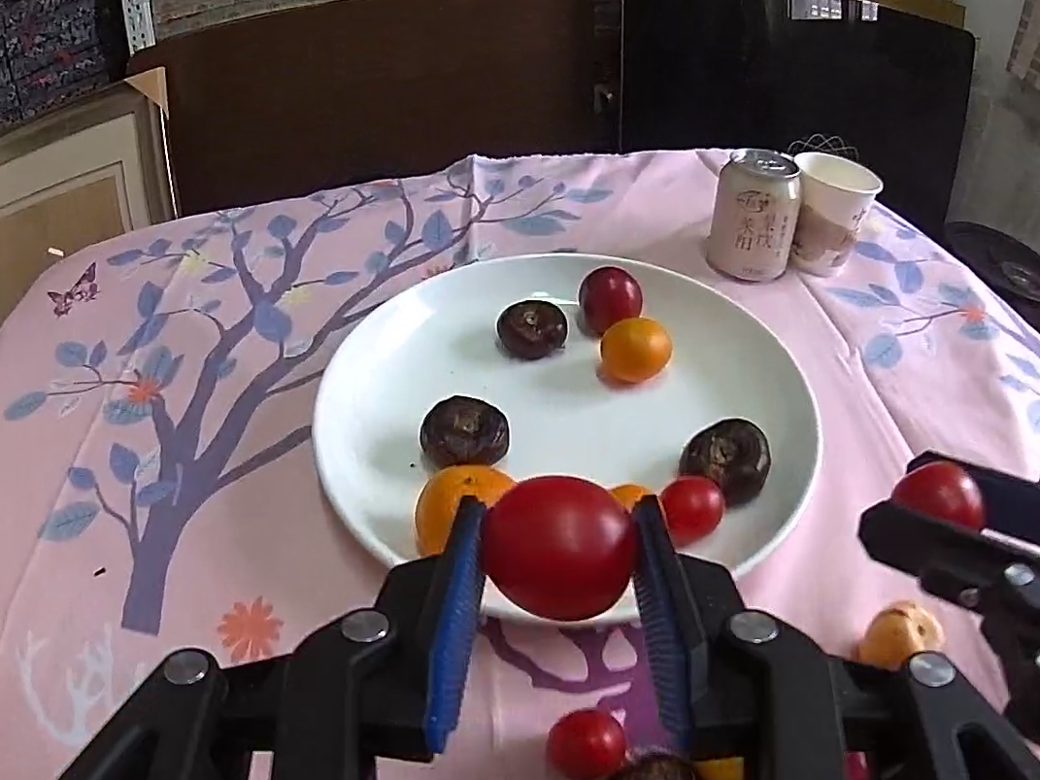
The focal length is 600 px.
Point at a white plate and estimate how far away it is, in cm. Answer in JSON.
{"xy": [427, 344], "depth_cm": 34.8}
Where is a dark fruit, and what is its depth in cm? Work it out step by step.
Pixel: (459, 431)
Edge pixels: (419, 433), (508, 428)
Size in pixels = sqrt((508 - 419)^2 + (433 - 428)^2) = 89 px
True size: about 4.3 cm
Distance from the camera = focal length * true size / size in pixels = 600 * 4.3 / 89 = 29.0 cm
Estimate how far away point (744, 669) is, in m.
0.071
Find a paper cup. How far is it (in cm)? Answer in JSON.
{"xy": [837, 186], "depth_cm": 38.7}
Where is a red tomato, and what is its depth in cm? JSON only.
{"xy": [556, 541], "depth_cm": 10.5}
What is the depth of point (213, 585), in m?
0.232
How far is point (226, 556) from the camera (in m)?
0.245
